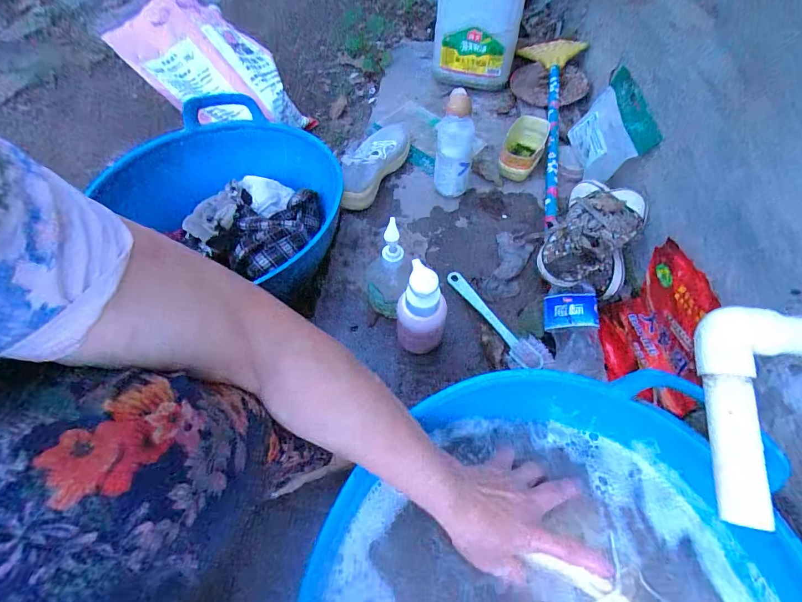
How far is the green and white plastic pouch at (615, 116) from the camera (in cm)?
77.5
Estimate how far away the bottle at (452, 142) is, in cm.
71.1
